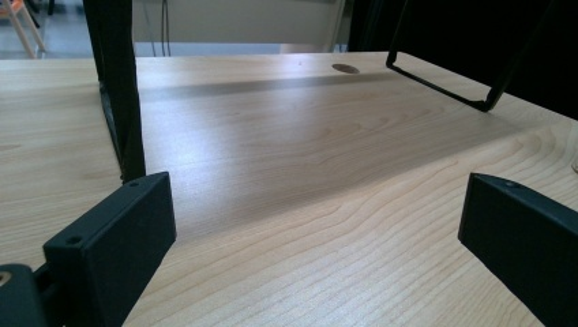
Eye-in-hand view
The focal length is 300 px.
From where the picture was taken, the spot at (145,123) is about 26.6 centimeters away.
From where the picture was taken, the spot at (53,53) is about 190.6 centimeters away.
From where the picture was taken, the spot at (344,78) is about 44.2 centimeters away.
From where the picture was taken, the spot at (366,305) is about 15.0 centimeters away.
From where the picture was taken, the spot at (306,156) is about 25.5 centimeters away.
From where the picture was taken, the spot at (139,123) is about 17.2 centimeters away.
